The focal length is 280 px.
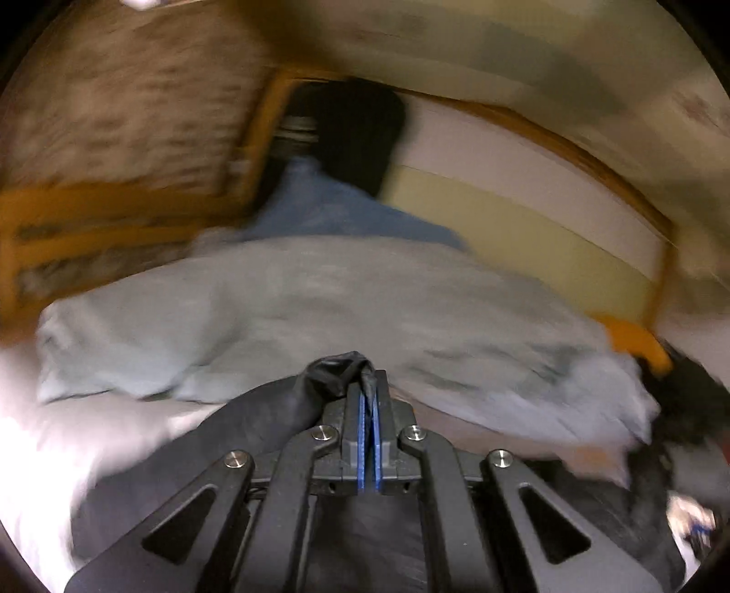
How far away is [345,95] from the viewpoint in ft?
2.778

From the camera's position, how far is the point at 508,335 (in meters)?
0.640

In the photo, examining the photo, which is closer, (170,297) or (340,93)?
(170,297)

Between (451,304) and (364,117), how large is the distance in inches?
29.87

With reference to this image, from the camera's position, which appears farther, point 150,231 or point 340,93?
point 340,93

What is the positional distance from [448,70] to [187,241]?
100.4 cm

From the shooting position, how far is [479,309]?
638 mm

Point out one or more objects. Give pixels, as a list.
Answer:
- black puffer jacket (292, 411)

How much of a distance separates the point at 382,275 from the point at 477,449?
0.419 m

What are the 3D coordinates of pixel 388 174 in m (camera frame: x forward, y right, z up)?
(0.986, 0.094, 0.495)

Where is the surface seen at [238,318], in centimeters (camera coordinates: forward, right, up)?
(46.7, -22.2, -2.3)

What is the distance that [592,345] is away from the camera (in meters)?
0.676

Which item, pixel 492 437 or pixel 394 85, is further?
pixel 394 85

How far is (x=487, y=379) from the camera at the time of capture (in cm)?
59.2

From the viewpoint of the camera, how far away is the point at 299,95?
86.7 centimetres

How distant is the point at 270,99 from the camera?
0.895 meters

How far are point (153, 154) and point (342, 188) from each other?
2.135ft

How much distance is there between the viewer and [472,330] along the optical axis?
606 millimetres
